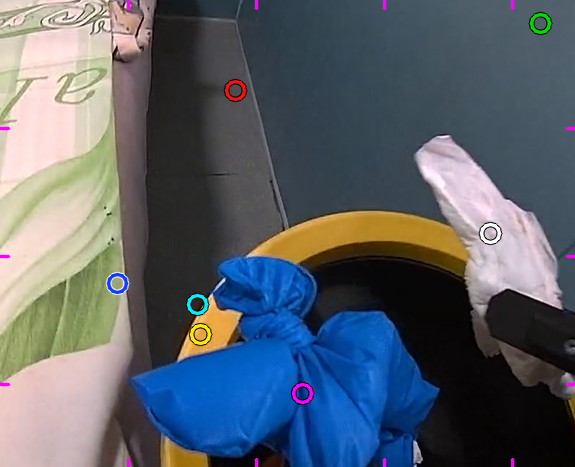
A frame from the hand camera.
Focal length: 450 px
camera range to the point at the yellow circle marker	18.8 cm
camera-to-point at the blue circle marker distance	28.2 cm
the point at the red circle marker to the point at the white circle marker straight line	121.9 cm
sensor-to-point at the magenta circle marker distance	11.3 cm
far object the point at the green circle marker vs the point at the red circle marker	the point at the red circle marker
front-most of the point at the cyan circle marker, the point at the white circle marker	the point at the white circle marker
